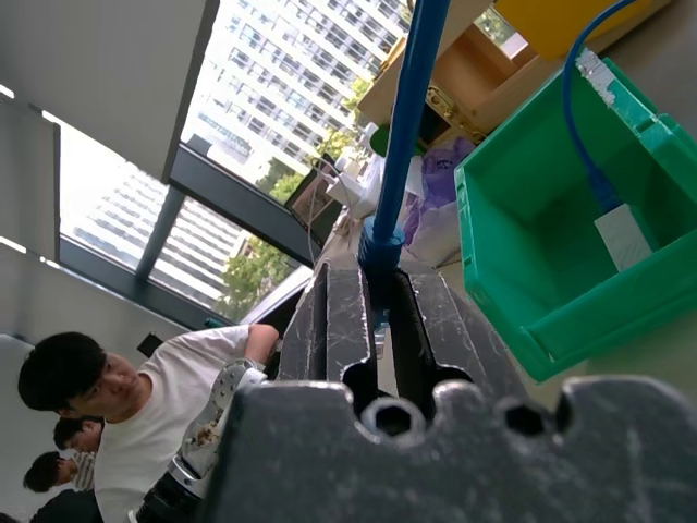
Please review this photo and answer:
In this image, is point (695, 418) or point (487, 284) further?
point (487, 284)

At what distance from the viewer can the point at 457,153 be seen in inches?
17.59

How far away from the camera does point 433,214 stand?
1.287 ft

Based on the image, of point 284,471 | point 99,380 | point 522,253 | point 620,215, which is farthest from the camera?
point 99,380

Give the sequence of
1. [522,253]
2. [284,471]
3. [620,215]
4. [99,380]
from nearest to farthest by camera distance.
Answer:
[284,471], [620,215], [522,253], [99,380]

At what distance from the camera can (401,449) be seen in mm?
50

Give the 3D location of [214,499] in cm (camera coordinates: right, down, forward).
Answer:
(-1.3, 2.5, 4.6)

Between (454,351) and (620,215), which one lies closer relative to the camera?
(454,351)

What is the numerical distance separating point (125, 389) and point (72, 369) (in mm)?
124

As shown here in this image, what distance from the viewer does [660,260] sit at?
0.598ft

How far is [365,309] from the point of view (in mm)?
72

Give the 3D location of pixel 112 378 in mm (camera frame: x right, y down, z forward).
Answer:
(-504, 256, 955)

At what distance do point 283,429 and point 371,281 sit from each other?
0.140 feet

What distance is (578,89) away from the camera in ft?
0.875

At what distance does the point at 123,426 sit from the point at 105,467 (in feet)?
0.322

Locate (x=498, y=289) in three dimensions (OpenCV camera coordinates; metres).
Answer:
(0.087, 0.015, 0.238)

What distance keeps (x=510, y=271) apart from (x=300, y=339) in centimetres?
22.3

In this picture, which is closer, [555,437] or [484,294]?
[555,437]

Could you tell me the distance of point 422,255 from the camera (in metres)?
0.418

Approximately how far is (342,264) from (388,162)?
0.022 meters

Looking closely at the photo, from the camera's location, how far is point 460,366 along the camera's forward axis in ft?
0.211

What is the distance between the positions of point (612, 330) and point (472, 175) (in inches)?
6.29

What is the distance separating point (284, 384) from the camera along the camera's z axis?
6.0cm
